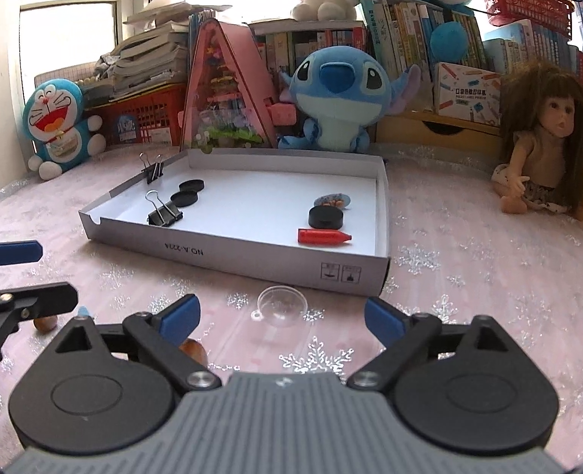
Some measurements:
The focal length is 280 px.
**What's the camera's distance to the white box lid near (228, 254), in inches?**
About 7.9 in

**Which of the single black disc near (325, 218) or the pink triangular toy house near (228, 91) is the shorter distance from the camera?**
The single black disc

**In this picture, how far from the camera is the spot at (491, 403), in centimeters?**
About 4.1 cm

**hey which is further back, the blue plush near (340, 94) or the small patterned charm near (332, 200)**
The blue plush

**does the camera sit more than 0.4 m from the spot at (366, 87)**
Nope

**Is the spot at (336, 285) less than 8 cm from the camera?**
Nope

